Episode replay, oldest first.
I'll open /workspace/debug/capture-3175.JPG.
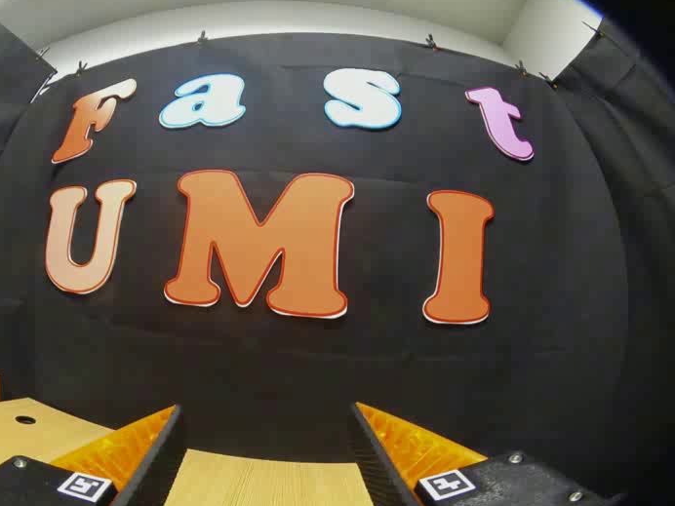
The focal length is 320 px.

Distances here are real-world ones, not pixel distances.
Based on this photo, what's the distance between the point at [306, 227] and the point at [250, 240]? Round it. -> 11 cm
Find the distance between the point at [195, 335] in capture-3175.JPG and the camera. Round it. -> 52 cm
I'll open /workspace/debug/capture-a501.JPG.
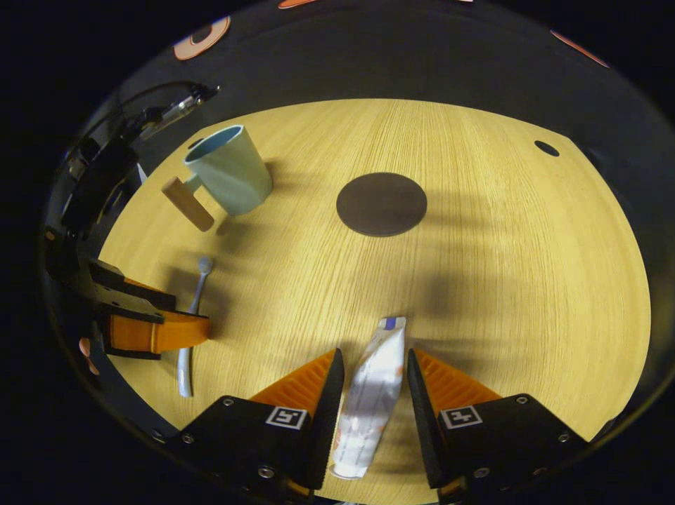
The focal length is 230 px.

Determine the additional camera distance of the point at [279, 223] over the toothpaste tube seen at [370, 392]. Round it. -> 11 cm
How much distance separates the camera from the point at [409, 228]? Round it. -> 19 cm
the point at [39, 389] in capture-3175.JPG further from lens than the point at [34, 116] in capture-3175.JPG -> no
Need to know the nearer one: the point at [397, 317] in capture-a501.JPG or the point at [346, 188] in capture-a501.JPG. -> the point at [397, 317] in capture-a501.JPG
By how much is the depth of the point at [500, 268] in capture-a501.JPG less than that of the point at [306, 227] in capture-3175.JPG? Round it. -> 42 cm
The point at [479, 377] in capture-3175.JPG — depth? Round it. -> 57 cm
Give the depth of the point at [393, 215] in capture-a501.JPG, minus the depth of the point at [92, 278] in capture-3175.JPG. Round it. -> -31 cm
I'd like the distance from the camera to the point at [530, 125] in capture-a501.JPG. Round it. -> 28 cm
